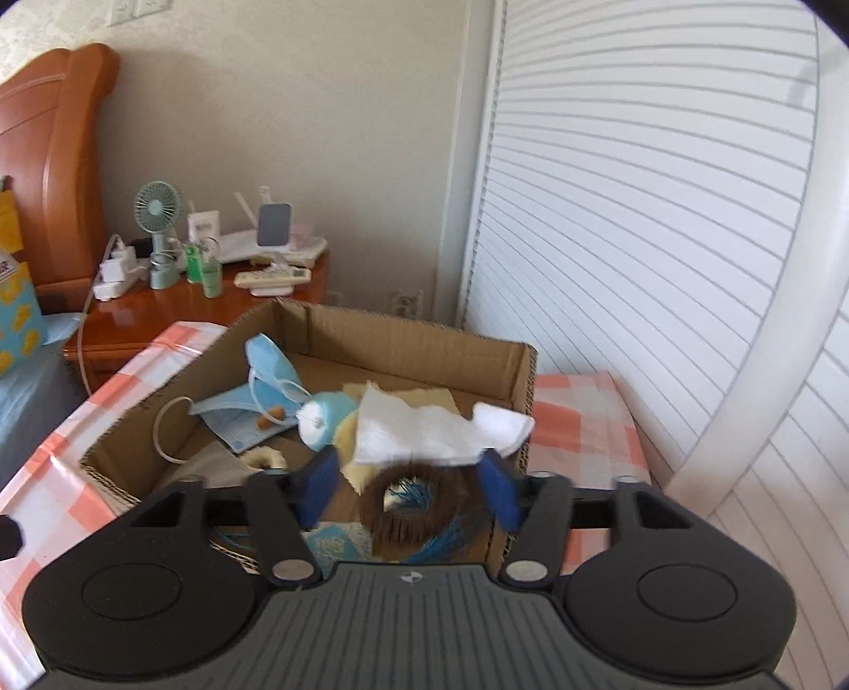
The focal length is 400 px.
Not the pixel distance, the real one: how far is the wooden nightstand at [122, 327] from the cardboard box at [331, 346]? [m] Answer in JSON.
=> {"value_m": 0.444}
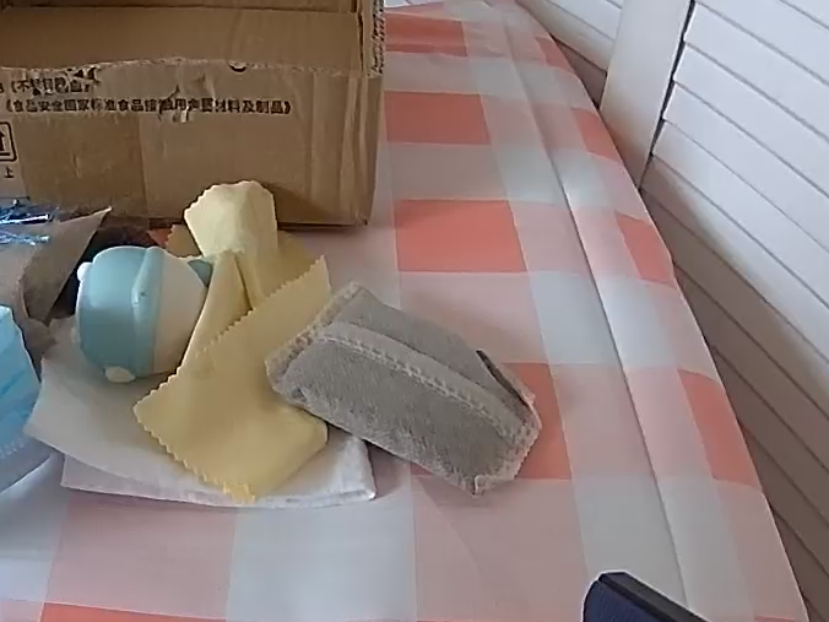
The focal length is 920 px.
Not the pixel distance, the real one: how far is the yellow cloth at [217, 415] from the grey pouch at [374, 371]? [m] Answer in JSON.
=> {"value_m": 0.054}
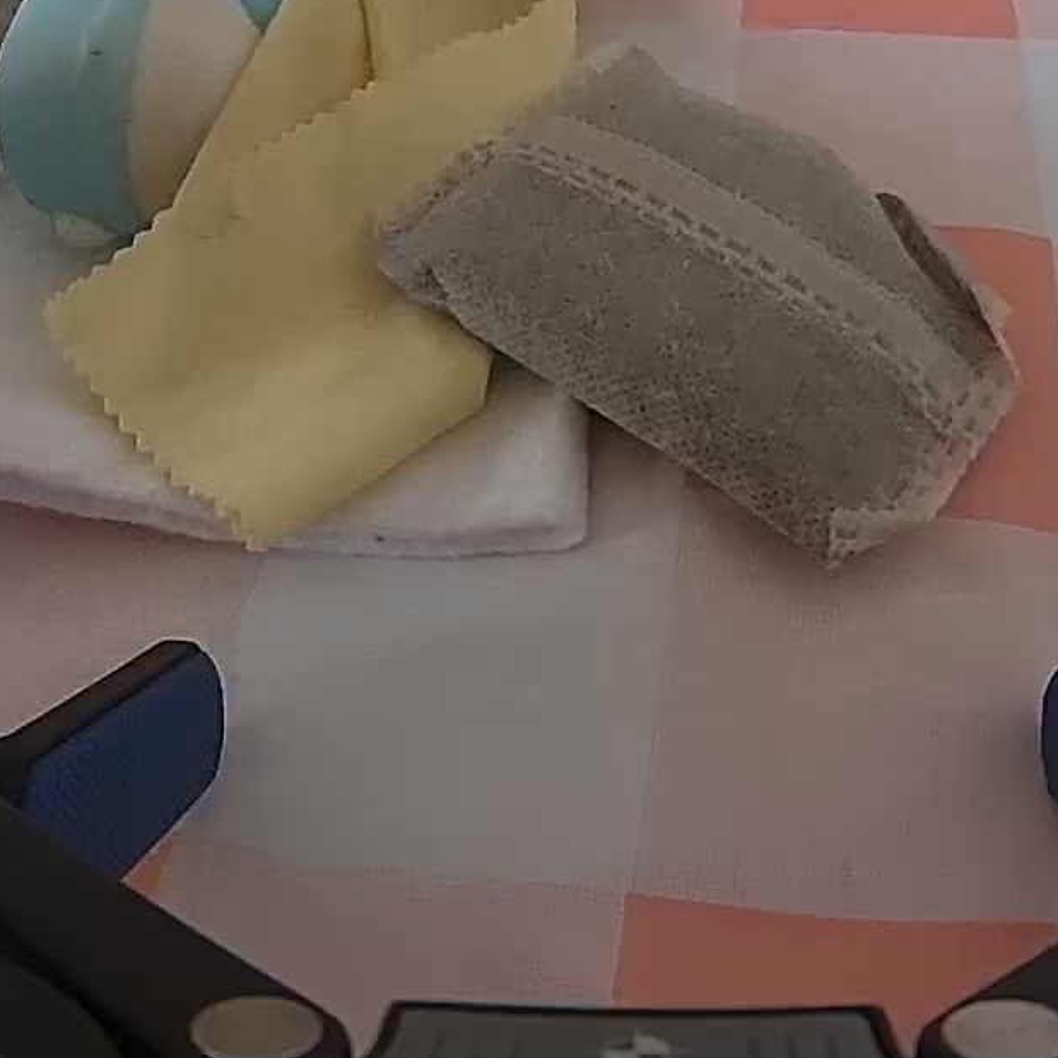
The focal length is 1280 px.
Not the pixel distance, the real one: how far is the yellow cloth at [246, 340] from the grey pouch at [674, 255]? [m] Answer in JSON.
=> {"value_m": 0.060}
